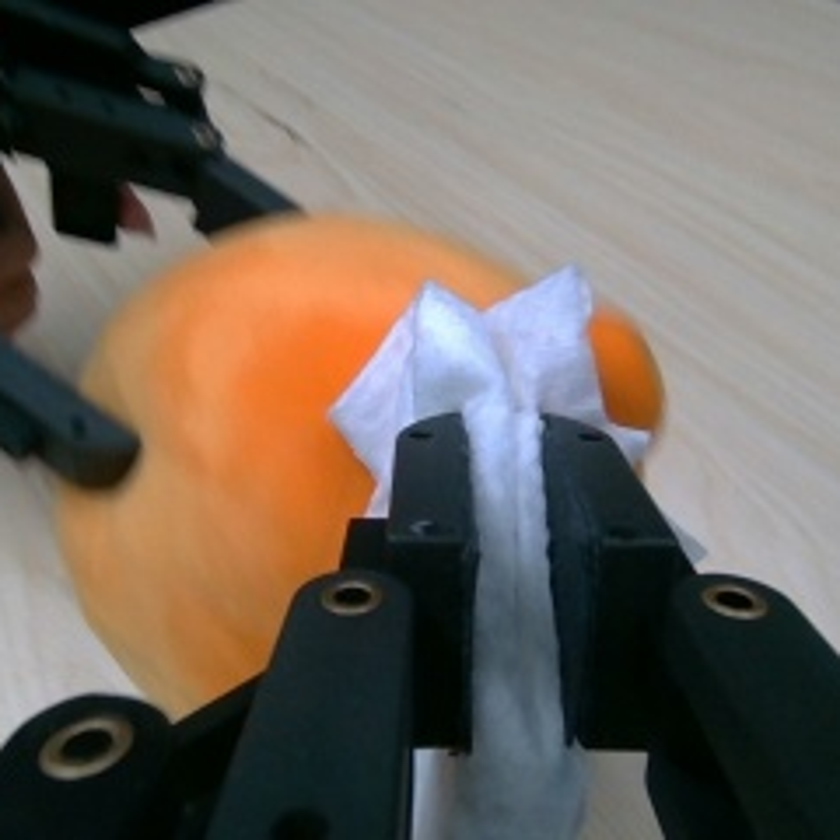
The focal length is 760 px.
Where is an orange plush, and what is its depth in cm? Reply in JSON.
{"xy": [239, 341], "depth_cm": 12.9}
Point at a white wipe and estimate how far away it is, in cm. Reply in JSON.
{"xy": [491, 365], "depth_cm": 10.7}
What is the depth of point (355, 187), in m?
0.358
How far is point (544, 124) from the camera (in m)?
0.385
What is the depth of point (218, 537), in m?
0.118
